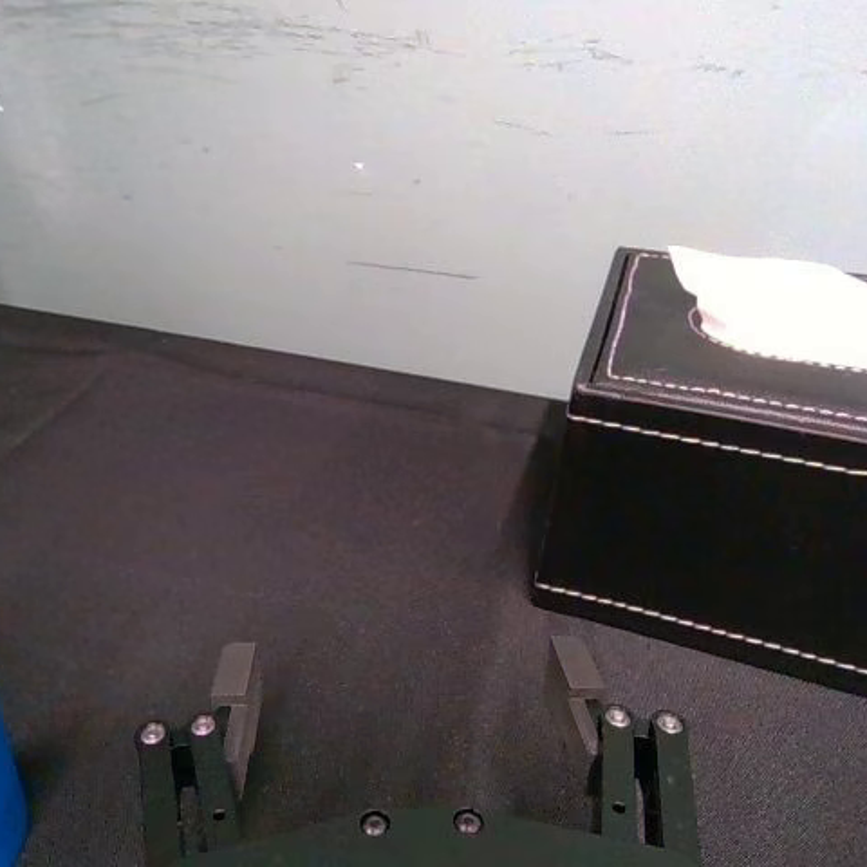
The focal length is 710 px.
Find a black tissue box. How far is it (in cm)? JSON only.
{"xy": [737, 513], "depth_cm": 21.1}
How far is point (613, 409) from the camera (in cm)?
20.8
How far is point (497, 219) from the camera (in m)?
0.59
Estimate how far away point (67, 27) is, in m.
0.65
